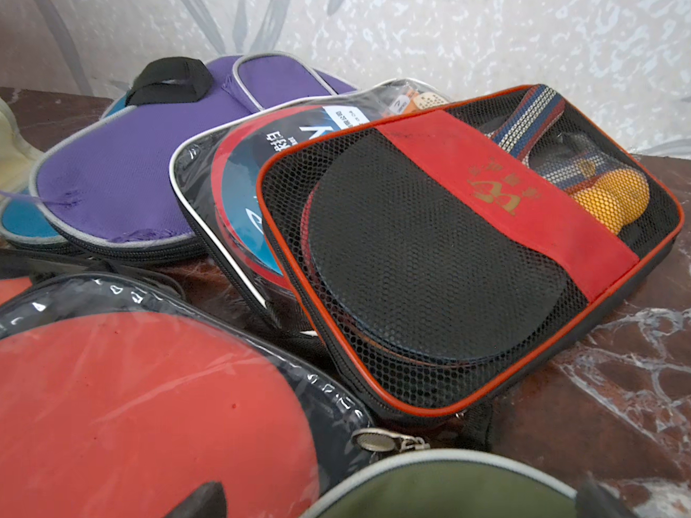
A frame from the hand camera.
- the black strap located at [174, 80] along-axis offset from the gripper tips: 25.6 centimeters.
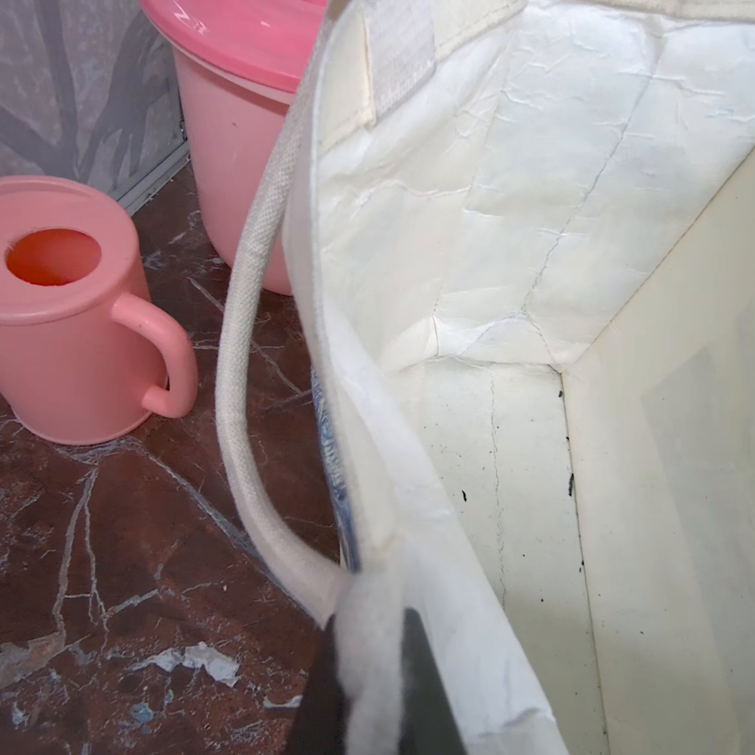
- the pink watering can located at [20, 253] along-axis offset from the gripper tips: 15.8 centimeters.
